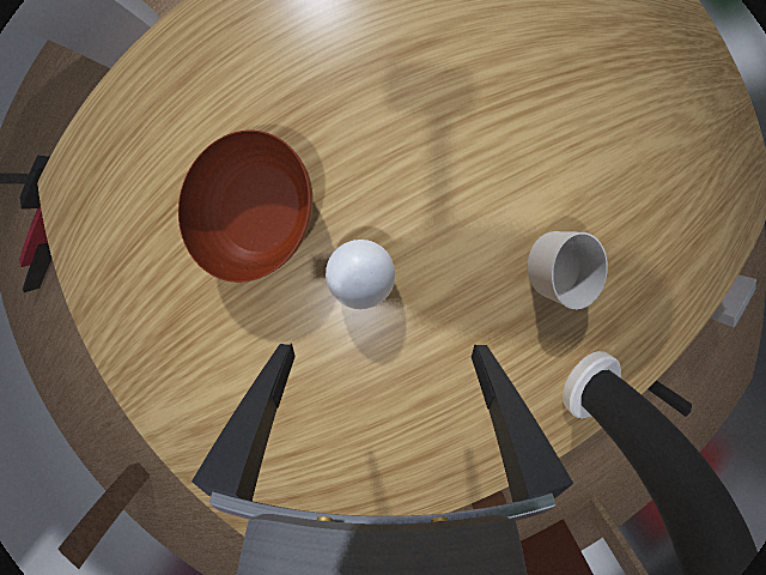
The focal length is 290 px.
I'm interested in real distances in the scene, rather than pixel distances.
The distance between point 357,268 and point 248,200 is 13.5 cm.
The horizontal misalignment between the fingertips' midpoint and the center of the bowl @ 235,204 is 14.8 cm.
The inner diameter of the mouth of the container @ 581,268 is 6.7 cm.
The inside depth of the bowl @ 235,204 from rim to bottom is 4.3 cm.
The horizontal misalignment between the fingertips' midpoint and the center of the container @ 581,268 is 18.3 cm.
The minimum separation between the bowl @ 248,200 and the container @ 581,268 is 20.3 cm.
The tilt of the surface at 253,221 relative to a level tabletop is 0 deg.
